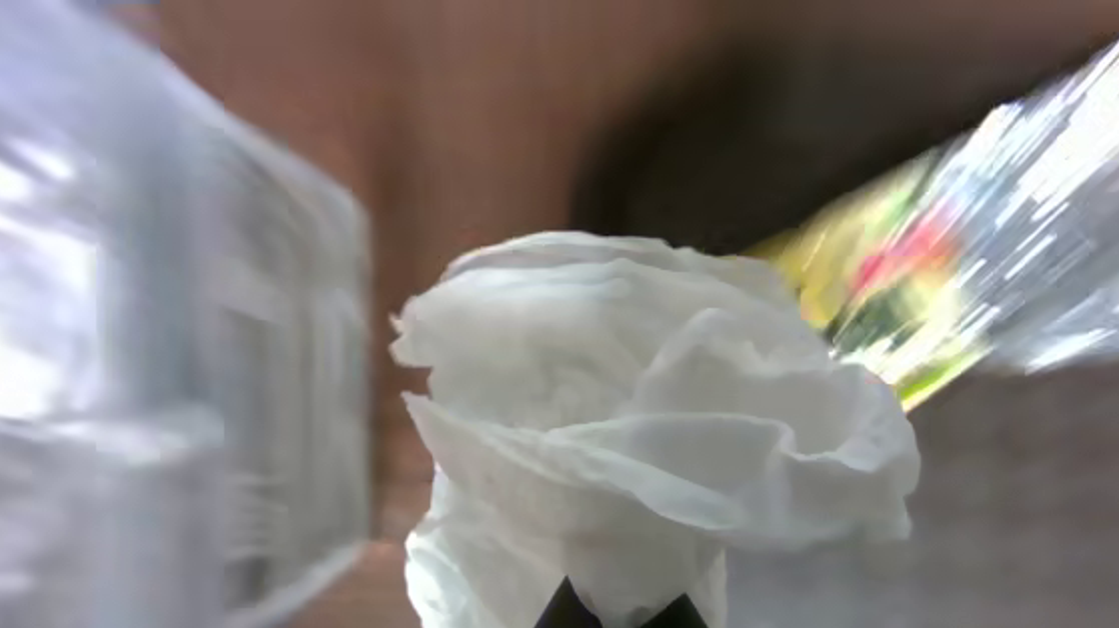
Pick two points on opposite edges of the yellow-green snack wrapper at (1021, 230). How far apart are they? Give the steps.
Physical size ≈ 6.7 cm
Edge pixels: (966, 134), (1093, 356)
Size in the image = √((1093 - 966)² + (356 - 134)²) = 256 px
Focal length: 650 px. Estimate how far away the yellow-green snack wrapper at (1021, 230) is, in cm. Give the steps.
Distance = focal length · physical size / size in the image = 650 · 6.7 / 256 = 17.0 cm
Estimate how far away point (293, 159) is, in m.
0.187
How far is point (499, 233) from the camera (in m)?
0.182
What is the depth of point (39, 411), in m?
0.187
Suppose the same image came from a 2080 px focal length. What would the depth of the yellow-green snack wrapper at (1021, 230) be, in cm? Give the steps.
Distance = focal length · physical size / size in the image = 2080 · 6.7 / 256 = 54.4 cm
